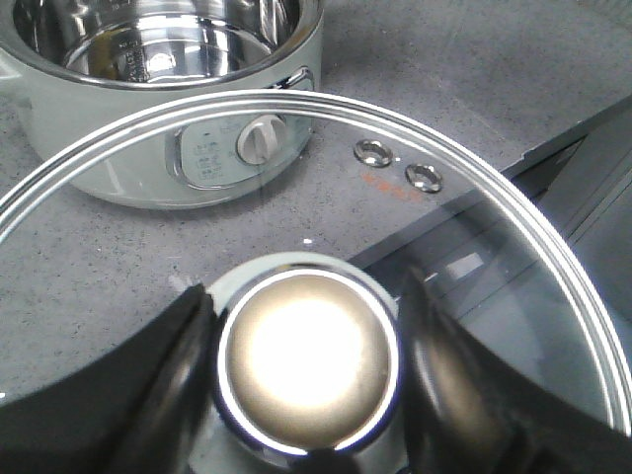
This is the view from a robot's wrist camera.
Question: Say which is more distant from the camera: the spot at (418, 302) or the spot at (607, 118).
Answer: the spot at (607, 118)

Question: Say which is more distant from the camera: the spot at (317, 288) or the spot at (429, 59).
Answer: the spot at (429, 59)

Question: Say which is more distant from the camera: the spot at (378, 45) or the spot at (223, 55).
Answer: the spot at (378, 45)

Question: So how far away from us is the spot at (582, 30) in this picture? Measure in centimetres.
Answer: 63.7 cm

